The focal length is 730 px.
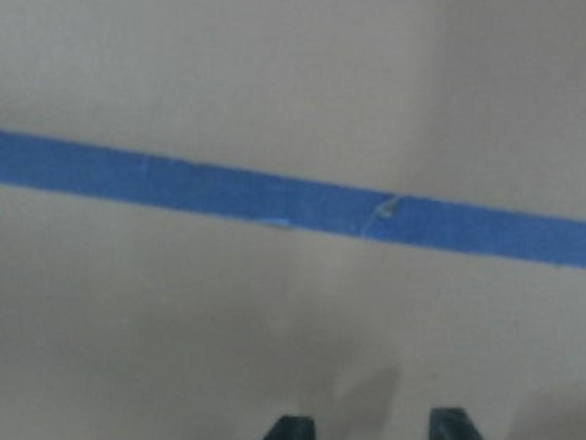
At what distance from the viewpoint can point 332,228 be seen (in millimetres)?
144

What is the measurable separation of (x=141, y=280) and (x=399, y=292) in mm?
52

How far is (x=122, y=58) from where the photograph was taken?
0.429ft

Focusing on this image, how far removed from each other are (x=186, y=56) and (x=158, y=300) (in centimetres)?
4.8

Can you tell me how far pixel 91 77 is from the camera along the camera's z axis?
0.132 metres

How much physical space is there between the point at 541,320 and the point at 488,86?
0.052 m

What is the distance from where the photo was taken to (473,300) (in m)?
0.151

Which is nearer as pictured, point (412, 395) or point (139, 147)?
point (139, 147)

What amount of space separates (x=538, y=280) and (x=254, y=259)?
0.194 ft

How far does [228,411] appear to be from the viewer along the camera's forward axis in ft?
0.511

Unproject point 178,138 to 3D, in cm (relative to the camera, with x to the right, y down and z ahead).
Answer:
(-2.1, -1.5, 13.6)

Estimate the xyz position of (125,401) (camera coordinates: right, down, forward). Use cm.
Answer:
(-3.6, 3.9, 15.3)

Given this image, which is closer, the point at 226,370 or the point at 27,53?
the point at 27,53

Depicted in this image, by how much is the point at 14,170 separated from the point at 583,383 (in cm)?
12.7

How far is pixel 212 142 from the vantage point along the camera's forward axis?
13.7 centimetres

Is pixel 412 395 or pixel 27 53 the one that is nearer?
pixel 27 53

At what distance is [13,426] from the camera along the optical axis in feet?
0.503

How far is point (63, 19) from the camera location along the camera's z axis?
0.128 meters

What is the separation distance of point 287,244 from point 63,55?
53 mm

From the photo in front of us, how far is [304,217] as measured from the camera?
142mm

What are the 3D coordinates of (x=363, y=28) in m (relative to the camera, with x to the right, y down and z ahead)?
(0.013, -0.034, 0.132)
